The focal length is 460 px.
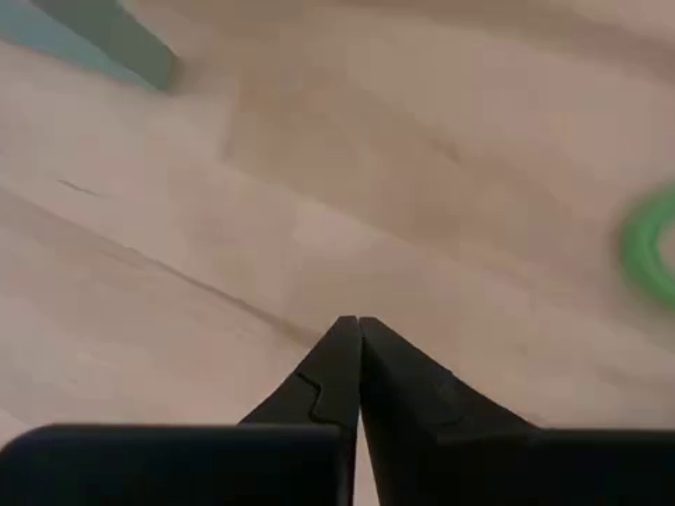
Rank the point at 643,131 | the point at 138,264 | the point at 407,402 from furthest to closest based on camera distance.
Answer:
the point at 138,264, the point at 643,131, the point at 407,402

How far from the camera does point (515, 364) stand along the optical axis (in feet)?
0.536

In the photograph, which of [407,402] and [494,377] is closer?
[407,402]

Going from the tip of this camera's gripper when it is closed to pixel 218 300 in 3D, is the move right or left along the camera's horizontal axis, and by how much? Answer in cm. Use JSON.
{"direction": "left", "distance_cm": 5.4}

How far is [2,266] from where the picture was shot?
0.195 meters

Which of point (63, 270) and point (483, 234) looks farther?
point (63, 270)

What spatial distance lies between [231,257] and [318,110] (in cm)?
6.6

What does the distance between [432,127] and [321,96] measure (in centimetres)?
4.2

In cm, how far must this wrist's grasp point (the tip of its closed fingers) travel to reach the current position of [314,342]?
6.9

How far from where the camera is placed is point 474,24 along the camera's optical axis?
0.160 meters

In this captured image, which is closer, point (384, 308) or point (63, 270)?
point (384, 308)

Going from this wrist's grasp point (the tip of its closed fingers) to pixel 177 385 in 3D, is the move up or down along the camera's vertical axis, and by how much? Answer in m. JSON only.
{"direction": "down", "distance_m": 0.035}

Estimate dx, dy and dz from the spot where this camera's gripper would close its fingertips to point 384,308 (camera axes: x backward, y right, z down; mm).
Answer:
(-60, 11, 1)

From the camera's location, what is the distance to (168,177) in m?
0.181

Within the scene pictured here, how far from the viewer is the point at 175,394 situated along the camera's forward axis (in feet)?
0.606

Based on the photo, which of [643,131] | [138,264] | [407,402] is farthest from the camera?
[138,264]

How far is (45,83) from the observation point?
0.615 ft

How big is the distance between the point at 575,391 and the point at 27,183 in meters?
0.233

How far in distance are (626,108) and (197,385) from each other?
7.33 inches

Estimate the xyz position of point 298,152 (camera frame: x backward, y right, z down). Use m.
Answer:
(-0.172, -0.015, -0.038)

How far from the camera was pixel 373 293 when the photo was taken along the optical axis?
6.70 inches

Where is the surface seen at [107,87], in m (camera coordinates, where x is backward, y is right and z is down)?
(-0.183, -0.094, -0.068)

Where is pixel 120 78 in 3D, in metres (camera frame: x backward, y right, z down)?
(-0.182, -0.088, -0.071)

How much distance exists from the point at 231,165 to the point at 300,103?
0.035 m

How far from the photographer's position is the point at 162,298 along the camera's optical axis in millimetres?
184

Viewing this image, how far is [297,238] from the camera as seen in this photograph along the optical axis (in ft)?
0.570
